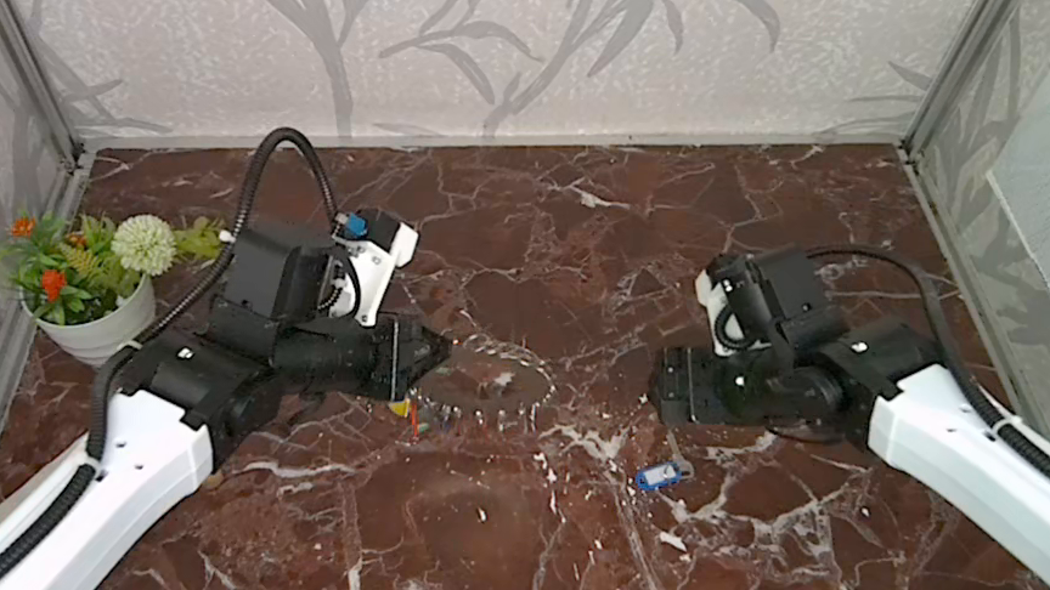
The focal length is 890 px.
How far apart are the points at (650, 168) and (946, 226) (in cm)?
40.5
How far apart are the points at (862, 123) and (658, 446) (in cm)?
61.7
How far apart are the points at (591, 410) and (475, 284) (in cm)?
21.4
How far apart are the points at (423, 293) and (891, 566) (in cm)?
57.0
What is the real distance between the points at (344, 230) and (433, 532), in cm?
36.9
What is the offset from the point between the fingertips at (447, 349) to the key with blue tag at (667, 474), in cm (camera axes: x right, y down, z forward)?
22.6, 15.2, 15.7
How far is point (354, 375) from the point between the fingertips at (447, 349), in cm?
11.8
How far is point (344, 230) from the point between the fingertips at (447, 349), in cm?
14.9
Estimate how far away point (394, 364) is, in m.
0.668
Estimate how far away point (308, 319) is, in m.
0.629
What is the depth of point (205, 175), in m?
1.215
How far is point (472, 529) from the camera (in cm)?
89.9
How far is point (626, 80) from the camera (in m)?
1.217
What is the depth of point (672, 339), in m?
1.044
